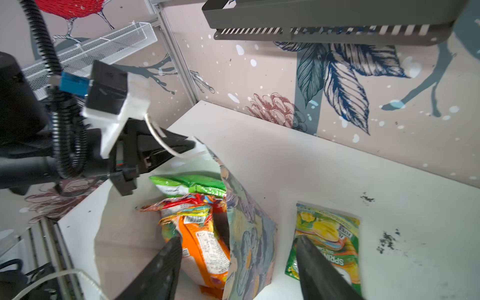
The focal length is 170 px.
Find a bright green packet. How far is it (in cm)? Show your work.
Position in the image: (175, 185)
Edges: (187, 175), (187, 193)
Apparent span = 193 − 175 = 18 px
Physical span ≈ 2.9 cm
Depth = focal length × physical span ÷ apparent span = 170 × 2.9 ÷ 18 = 27.4 cm
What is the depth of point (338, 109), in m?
0.493
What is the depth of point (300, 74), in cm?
50.0
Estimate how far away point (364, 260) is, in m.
0.345
